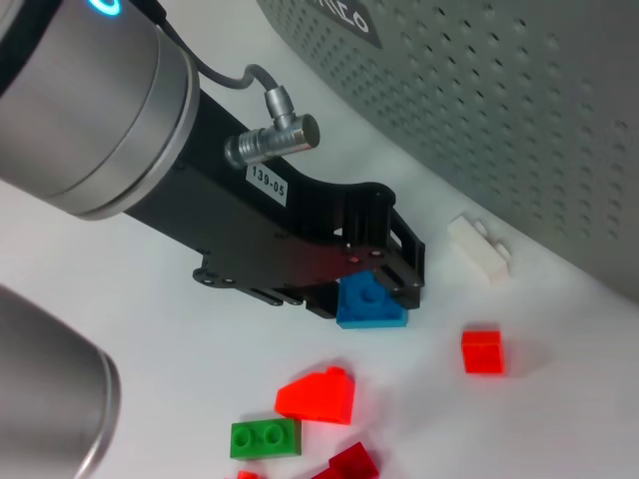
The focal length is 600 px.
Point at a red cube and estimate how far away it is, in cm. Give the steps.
Position in the image: (482, 351)
Endpoints: (483, 330), (483, 374)
Size in the image = 374 - 330 = 44 px
Real size ~ 1.8 cm
Depth = focal length * real size / size in the image = 600 * 1.8 / 44 = 24.5 cm
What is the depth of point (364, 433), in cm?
27.0
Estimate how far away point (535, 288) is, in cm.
27.0
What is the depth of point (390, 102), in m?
0.271
